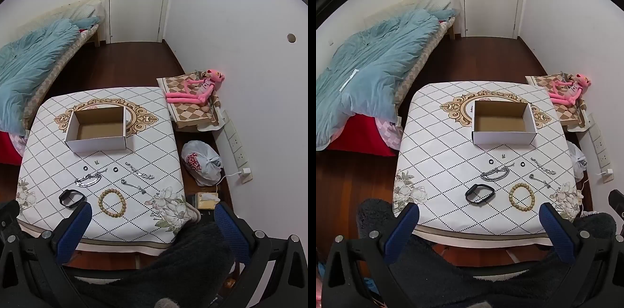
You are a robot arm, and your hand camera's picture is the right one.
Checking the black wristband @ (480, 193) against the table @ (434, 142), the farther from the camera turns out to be the table.
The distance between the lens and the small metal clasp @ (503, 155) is 427 millimetres.
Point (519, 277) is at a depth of 258 millimetres.
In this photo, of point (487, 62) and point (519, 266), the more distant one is point (487, 62).
